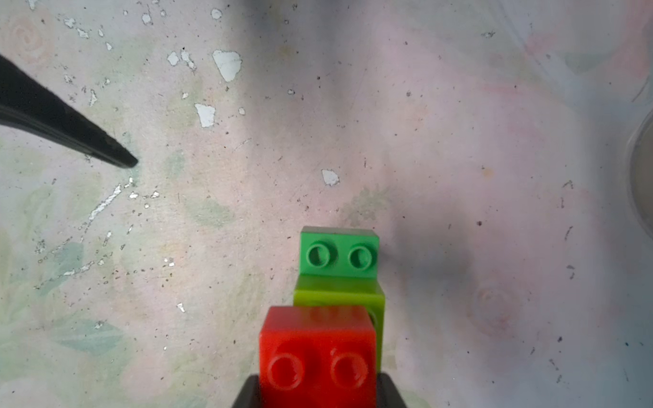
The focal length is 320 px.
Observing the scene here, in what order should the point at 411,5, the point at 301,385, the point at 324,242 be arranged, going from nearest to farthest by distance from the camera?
1. the point at 301,385
2. the point at 324,242
3. the point at 411,5

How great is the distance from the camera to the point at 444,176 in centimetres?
22.9

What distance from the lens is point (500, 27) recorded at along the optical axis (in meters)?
0.225

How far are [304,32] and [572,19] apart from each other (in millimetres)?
181

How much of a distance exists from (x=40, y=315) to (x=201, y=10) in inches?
9.32

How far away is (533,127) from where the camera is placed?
229mm

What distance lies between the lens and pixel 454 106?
0.745ft

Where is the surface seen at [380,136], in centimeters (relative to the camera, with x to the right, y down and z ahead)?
(3.7, -4.4, 22.6)

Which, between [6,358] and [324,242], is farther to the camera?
[6,358]

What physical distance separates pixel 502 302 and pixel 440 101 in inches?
5.49

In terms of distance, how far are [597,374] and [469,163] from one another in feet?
0.556

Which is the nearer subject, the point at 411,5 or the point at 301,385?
the point at 301,385

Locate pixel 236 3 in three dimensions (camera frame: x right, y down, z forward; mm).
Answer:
(-62, -129, 218)

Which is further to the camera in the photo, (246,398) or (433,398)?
(433,398)

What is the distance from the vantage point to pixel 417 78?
22.5cm

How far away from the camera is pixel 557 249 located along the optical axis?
0.769 ft

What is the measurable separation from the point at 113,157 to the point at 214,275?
0.142 m

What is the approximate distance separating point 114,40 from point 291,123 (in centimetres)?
13.5

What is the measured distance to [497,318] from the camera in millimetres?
236

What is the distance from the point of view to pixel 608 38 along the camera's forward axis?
22.7cm

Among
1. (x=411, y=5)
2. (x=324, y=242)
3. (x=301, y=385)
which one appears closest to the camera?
(x=301, y=385)

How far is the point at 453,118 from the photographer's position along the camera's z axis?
0.227 meters

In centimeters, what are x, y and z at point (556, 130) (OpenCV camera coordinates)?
(15.8, -4.7, 23.0)
